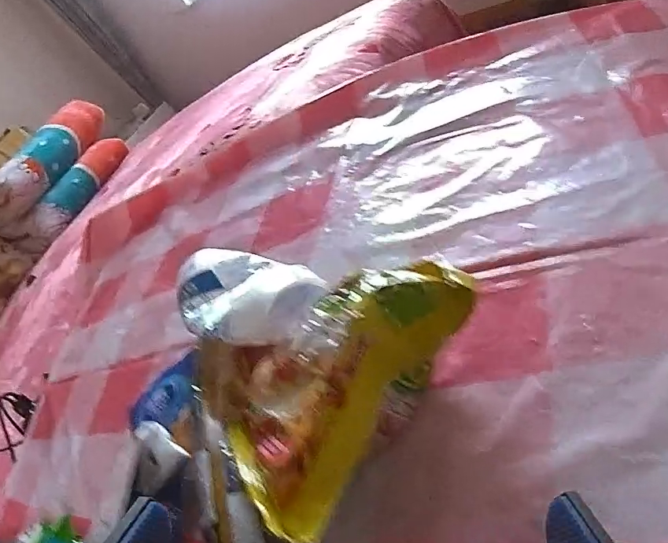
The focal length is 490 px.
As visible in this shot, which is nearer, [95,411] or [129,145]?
[95,411]

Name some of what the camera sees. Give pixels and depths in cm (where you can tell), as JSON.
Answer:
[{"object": "black cable", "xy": [20, 407]}, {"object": "bottle", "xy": [249, 296]}, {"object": "yellow snack bag", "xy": [352, 398], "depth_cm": 13.4}]

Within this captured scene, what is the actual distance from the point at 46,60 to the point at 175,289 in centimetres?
302.8

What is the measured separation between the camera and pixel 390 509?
0.440ft

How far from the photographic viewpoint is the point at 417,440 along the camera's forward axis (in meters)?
0.146

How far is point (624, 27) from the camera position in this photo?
243 mm

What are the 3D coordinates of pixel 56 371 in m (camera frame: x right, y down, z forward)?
(-0.253, 0.079, 0.381)

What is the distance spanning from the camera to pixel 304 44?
1.385 m

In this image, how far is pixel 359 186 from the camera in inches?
10.88

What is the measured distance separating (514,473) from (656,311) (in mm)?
69

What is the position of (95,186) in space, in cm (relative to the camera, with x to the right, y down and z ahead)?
(-101.3, -40.1, 188.8)

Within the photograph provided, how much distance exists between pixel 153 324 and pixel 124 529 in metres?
0.241

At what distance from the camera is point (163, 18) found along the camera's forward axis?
250.8cm

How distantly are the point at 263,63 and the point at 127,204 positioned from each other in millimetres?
1234

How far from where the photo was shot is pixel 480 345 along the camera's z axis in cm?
15.8

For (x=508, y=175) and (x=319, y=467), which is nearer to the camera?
(x=319, y=467)

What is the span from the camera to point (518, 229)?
0.607ft

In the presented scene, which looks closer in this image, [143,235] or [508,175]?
[508,175]
